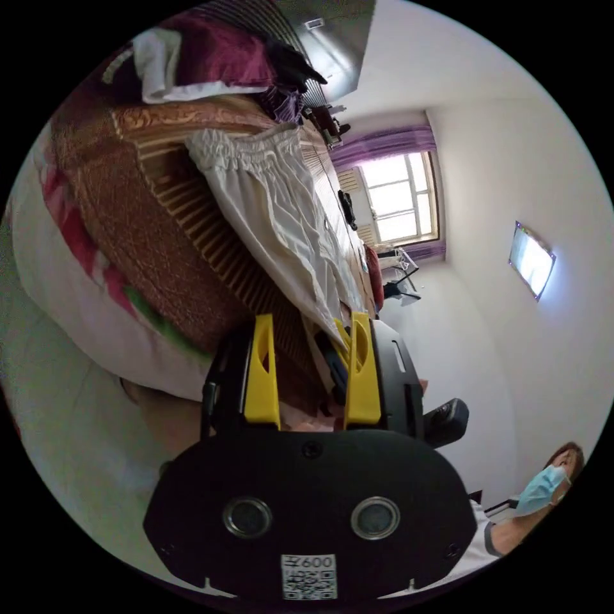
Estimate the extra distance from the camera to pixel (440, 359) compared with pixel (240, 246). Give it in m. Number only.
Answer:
3.7
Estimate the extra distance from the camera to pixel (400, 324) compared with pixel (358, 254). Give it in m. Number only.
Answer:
3.0
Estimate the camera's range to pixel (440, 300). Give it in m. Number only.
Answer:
4.9
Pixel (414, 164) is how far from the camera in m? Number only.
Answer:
3.9
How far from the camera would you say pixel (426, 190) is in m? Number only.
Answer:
4.4
